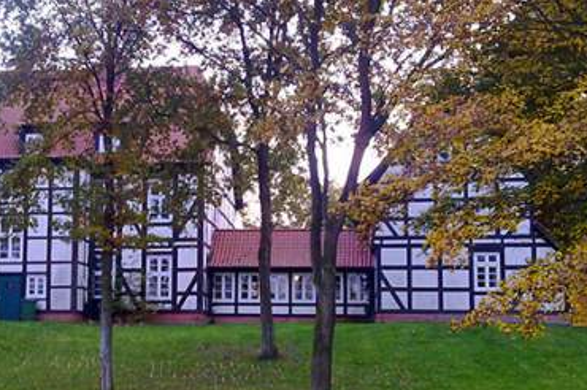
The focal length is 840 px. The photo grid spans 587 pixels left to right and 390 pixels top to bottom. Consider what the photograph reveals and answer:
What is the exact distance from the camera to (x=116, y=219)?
55.8ft

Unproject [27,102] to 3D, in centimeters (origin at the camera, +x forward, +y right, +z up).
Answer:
(1721, -554, 195)

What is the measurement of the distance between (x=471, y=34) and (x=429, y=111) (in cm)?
136

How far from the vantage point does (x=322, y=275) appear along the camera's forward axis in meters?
14.4

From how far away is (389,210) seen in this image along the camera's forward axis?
1149 centimetres

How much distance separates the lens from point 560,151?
9646 mm

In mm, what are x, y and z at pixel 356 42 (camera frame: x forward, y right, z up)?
(13745, 974, 2424)

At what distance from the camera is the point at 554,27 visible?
11730mm

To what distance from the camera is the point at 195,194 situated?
19404mm

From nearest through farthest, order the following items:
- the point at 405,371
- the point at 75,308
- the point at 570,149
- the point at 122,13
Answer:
the point at 570,149
the point at 122,13
the point at 405,371
the point at 75,308

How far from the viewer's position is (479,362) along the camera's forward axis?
69.8 feet

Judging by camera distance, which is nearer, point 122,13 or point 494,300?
point 494,300

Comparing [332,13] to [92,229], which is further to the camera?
[92,229]

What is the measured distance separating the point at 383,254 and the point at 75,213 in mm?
17344

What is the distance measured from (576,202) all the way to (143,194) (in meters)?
8.93

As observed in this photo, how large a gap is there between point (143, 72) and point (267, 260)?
20.1 feet

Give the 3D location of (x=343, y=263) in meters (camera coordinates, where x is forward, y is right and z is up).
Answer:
(33.19, 1.94, -2.72)

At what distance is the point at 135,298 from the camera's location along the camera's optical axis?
31189 mm

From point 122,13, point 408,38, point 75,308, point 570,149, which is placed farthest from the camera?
point 75,308

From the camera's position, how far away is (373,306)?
32.5 meters

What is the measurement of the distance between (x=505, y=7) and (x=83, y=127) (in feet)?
30.7

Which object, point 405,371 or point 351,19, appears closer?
point 351,19

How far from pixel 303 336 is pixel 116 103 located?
33.9 ft
